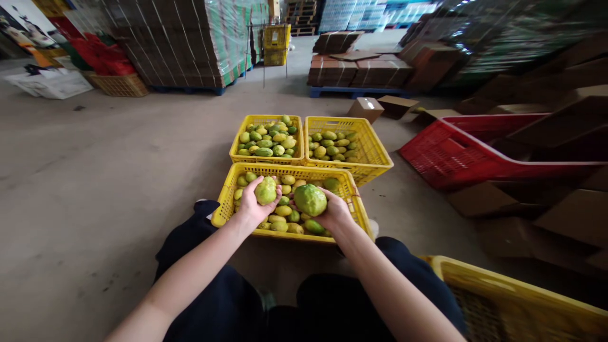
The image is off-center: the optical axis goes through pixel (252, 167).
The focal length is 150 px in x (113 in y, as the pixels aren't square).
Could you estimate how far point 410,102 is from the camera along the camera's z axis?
1.340 m

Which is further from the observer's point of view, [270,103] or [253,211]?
[270,103]

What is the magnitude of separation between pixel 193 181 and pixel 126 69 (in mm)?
2030

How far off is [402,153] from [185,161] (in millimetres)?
1541

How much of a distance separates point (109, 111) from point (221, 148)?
1675mm

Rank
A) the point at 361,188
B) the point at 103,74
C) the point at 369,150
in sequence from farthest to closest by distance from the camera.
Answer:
the point at 103,74 > the point at 361,188 > the point at 369,150

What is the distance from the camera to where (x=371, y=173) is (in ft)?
2.305

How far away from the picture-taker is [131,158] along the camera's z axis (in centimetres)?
113.8

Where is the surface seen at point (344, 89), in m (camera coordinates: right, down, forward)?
(0.946, -1.068, 1.543)

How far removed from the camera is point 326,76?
4.819ft

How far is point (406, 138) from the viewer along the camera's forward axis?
132.5 centimetres

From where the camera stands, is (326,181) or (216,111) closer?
(326,181)

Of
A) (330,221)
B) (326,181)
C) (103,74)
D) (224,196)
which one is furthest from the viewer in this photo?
(103,74)

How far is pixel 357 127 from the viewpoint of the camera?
94.2 centimetres

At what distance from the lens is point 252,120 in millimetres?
973

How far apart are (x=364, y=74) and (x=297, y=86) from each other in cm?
69.5

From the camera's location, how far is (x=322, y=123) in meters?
0.961

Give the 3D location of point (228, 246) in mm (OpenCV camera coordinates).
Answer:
(-41, 184, 263)

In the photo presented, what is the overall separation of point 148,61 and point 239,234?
7.585 feet

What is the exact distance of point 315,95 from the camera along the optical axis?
5.225 ft

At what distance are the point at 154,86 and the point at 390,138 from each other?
2661 millimetres

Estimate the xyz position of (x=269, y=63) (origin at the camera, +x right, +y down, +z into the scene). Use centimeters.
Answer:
(29.6, -236.8, 257.0)

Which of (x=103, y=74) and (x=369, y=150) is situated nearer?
(x=369, y=150)
